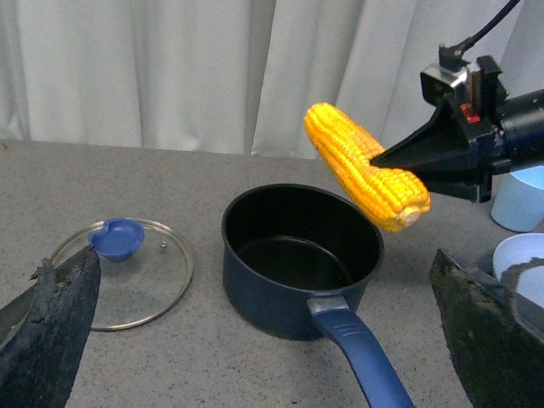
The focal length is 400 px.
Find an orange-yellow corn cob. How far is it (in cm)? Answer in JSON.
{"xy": [390, 196], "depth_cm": 29.4}
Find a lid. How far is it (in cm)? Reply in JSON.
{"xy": [141, 286], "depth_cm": 44.9}
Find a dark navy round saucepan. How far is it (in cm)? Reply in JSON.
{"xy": [304, 253], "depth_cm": 50.1}
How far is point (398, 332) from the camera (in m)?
0.418
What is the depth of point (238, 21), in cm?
58.0
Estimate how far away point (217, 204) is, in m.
0.591
